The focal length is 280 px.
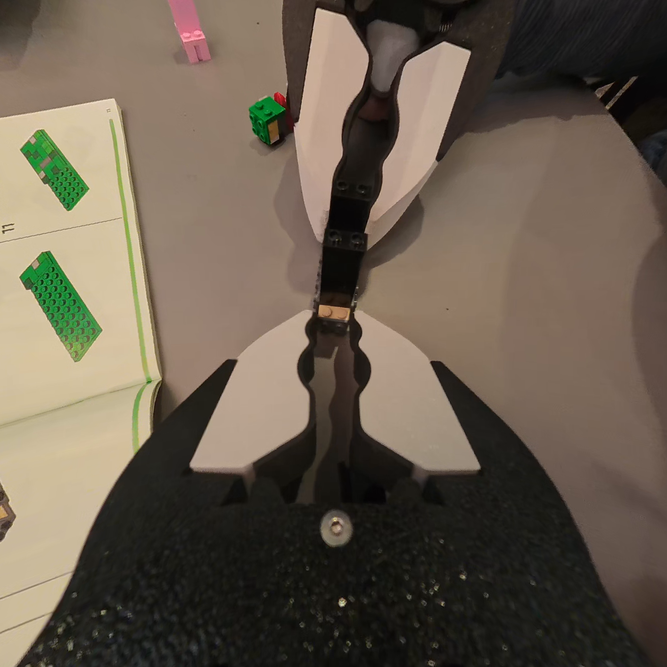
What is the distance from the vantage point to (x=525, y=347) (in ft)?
0.52

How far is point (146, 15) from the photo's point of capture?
0.23m

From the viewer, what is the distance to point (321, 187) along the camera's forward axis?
138 millimetres

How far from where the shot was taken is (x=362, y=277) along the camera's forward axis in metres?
0.17

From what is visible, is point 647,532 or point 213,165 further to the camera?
point 213,165

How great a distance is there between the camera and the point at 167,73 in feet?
0.69

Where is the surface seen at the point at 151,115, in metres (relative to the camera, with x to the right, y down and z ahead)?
(-0.126, -0.152, 0.195)

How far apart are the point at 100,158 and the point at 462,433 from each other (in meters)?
0.25

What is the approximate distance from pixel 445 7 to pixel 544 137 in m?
0.16

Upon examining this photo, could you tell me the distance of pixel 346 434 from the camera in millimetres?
138

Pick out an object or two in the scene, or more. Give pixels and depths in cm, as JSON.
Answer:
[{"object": "black lego assembly", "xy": [344, 260], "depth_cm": 12.0}, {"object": "grey bench", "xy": [202, 223], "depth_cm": 17.0}]

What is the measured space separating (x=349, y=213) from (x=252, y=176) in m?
0.11

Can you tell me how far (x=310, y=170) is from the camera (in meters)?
0.14

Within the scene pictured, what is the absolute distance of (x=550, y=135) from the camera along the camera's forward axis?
8.59 inches

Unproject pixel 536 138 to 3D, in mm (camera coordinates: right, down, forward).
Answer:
(157, -151, 216)

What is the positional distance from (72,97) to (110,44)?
62 millimetres

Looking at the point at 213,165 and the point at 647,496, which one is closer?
the point at 647,496

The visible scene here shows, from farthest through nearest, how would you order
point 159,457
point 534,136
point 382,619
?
point 534,136 → point 159,457 → point 382,619
